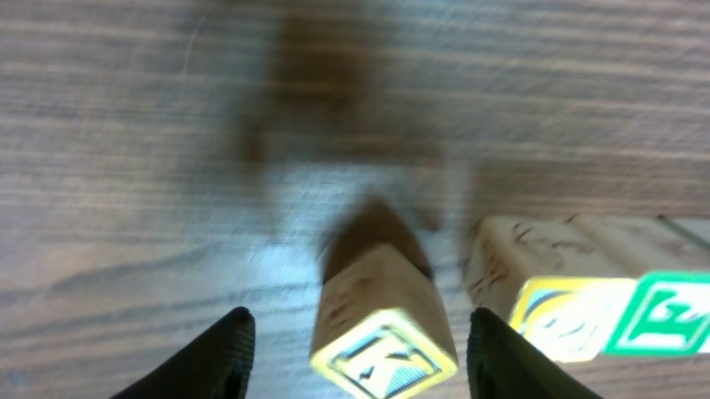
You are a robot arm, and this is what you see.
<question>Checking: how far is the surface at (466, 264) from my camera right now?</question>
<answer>The depth is 12.3 cm.</answer>
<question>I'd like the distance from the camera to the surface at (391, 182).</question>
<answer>The camera is 10.7 cm from the surface at (391, 182).</answer>
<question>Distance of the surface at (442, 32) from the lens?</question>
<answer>I'd say 9.0 cm.</answer>
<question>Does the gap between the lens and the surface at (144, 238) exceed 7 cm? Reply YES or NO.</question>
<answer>YES</answer>
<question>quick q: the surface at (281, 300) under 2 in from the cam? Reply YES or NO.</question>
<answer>NO</answer>
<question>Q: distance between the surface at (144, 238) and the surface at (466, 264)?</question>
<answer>It's about 10.4 cm.</answer>
